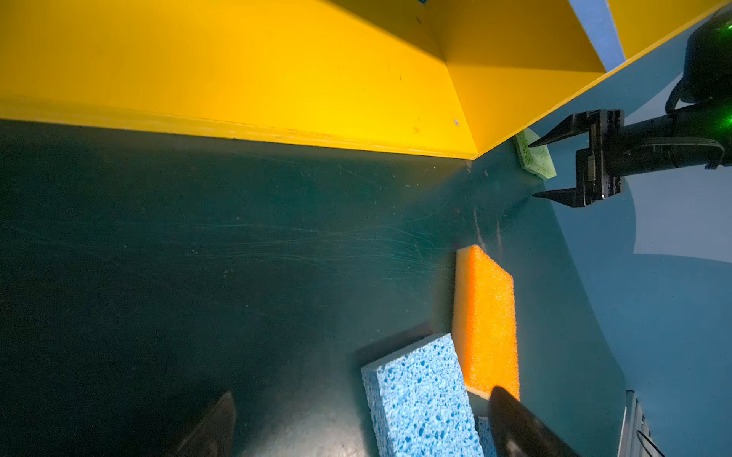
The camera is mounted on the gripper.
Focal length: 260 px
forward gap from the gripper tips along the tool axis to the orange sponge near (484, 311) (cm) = 11.0
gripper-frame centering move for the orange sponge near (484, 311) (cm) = right by 10.7 / down by 5.2
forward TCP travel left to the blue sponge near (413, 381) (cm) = 4.6
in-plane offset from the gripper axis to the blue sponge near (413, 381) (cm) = right by 3.3 / down by 5.0
